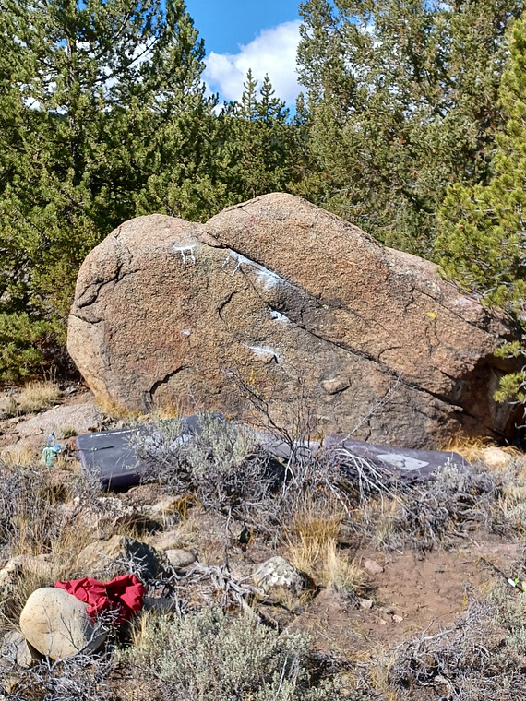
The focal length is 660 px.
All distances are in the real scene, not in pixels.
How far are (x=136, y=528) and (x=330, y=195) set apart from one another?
28.8 ft

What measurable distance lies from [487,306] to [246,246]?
2298 mm

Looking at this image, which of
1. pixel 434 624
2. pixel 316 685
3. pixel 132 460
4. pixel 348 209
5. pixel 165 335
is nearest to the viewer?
pixel 316 685

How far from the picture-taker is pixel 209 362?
21.3ft

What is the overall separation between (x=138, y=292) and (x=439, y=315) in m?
2.92

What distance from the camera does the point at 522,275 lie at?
5.94 meters

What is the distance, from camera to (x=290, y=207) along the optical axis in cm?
641

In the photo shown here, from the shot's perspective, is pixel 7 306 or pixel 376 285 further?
pixel 7 306

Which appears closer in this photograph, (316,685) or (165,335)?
(316,685)

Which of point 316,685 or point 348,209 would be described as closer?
point 316,685

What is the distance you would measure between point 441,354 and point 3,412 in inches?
187

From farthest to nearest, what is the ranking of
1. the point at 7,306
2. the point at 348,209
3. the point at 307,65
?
the point at 307,65, the point at 348,209, the point at 7,306

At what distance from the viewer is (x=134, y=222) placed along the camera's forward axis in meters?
7.07

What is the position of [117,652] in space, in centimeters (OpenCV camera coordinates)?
(-64, 133, 290)

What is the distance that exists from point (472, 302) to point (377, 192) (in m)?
5.31

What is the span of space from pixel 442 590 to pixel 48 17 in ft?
29.0

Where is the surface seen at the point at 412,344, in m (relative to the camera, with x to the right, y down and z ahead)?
(1.38, -0.06, 6.11)

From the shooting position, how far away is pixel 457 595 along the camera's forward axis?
12.7ft

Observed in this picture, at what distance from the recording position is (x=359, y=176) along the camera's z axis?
11.2 meters

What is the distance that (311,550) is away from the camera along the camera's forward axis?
418 centimetres

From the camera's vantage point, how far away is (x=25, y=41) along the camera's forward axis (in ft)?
29.8

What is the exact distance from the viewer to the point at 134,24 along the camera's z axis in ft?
33.0

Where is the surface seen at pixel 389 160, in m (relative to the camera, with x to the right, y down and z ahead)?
(2.09, -3.13, 10.81)
